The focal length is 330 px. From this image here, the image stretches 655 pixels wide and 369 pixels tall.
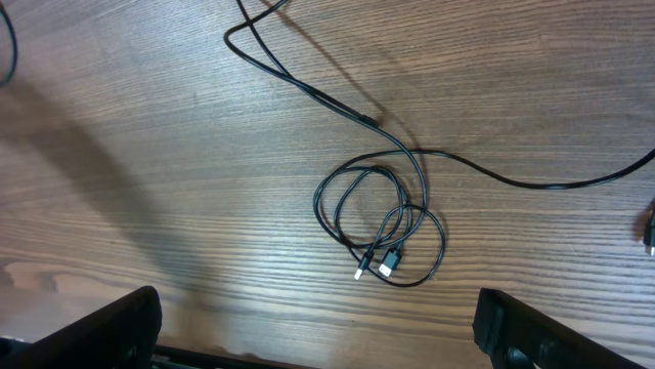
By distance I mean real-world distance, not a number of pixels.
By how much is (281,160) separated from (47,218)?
41.4 cm

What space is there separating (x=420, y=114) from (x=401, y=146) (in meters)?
0.030

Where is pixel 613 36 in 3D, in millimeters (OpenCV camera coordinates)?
(190, -97, 216)

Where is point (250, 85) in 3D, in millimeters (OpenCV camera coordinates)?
(-70, -92, 312)

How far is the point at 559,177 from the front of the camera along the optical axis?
256 mm

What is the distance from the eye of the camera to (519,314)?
0.079m

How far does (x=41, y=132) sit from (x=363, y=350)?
1.616ft

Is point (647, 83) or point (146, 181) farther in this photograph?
point (146, 181)

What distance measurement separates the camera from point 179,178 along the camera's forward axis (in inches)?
14.98

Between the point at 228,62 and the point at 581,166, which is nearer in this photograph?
the point at 581,166

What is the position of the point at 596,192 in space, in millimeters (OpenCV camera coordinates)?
(208, 6, 252)

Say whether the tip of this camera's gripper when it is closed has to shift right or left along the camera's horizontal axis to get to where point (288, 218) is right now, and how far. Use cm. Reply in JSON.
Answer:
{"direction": "left", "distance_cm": 3.8}

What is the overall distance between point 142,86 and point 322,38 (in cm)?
20.7

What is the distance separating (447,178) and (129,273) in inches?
17.81

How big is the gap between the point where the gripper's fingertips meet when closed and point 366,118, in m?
0.187

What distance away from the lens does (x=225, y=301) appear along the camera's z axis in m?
0.432

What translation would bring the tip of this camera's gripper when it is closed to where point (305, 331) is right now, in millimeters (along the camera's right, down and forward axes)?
(-23, 146, 310)

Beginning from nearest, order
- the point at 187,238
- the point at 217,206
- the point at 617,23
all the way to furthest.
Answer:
the point at 617,23 → the point at 217,206 → the point at 187,238

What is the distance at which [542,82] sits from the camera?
23.8 cm

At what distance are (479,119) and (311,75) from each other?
0.143 m

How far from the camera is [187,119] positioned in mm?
348

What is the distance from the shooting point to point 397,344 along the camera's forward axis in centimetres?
36.6

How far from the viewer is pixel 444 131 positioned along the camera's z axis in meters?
0.271

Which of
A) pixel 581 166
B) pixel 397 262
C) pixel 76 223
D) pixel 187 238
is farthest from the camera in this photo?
pixel 76 223

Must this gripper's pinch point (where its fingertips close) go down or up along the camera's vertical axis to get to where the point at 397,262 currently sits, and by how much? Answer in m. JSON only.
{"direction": "down", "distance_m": 0.042}

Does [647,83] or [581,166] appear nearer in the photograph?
[647,83]

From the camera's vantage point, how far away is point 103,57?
1.166 feet
